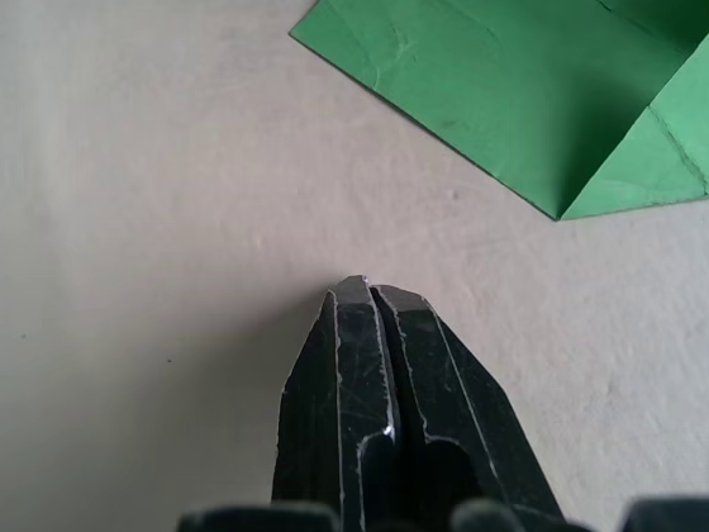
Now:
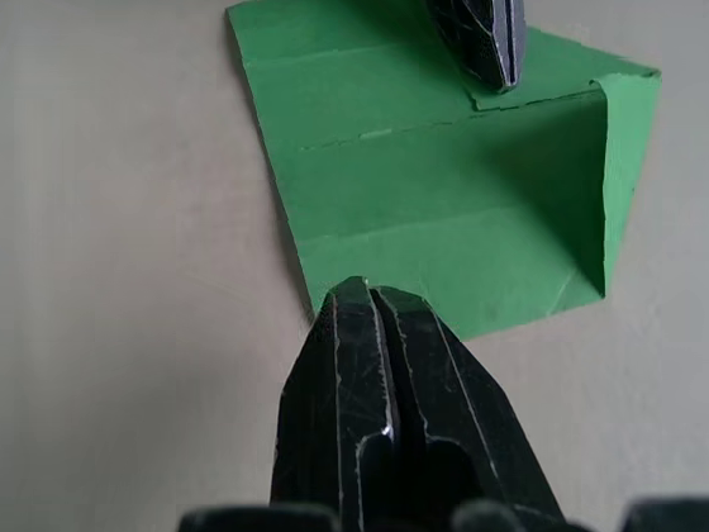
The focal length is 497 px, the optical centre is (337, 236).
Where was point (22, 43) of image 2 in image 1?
out of view
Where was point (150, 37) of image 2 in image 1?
out of view
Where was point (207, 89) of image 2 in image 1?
out of view
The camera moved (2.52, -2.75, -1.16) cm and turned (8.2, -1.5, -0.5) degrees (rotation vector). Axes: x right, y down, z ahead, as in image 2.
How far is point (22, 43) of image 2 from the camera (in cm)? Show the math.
In image 1: out of view, so can't triangulate
Depth by eye ≈ 16.6 cm
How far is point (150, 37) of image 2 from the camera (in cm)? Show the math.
In image 1: out of view, so can't triangulate
Depth by eye ≈ 17.2 cm
